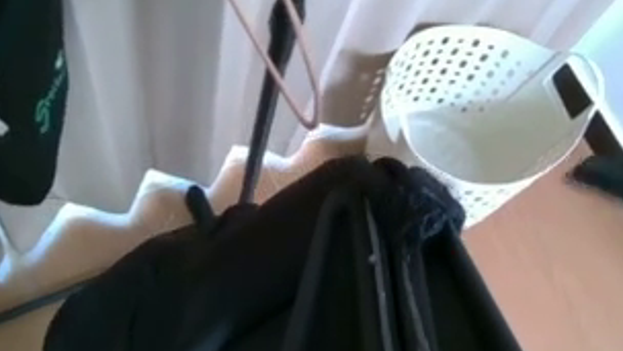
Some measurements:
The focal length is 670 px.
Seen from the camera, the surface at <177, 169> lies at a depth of 1.45 metres.
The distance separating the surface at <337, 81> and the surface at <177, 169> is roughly 0.39 metres.
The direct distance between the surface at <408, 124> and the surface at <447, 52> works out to 0.24 metres.
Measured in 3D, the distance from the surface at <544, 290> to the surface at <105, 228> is 1.01 metres.
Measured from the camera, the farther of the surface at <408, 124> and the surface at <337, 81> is the surface at <408, 124>.
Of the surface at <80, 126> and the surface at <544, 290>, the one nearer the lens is the surface at <80, 126>.
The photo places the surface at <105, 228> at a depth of 1.43 metres.
